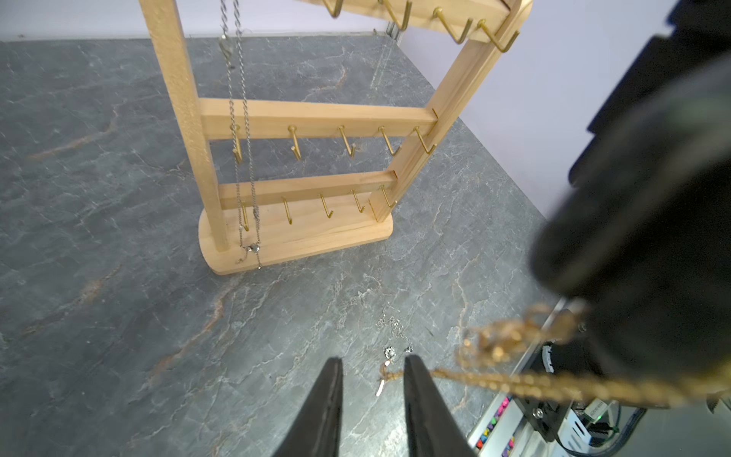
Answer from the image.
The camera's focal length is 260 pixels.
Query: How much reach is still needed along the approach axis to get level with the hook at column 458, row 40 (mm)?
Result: 126
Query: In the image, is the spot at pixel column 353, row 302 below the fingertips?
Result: no
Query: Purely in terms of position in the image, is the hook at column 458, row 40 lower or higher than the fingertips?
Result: higher
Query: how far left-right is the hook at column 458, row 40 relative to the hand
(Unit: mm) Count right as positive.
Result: +55
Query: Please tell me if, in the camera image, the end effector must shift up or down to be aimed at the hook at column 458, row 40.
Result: up
